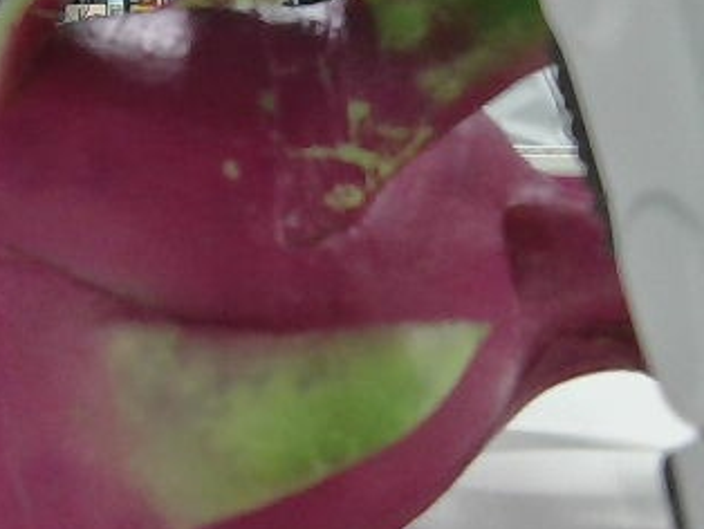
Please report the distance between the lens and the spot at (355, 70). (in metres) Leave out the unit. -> 0.148
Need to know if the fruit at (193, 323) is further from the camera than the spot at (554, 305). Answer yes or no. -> No
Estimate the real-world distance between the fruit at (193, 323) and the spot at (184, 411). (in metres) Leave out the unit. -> 0.011
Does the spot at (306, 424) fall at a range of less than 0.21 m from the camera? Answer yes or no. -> Yes
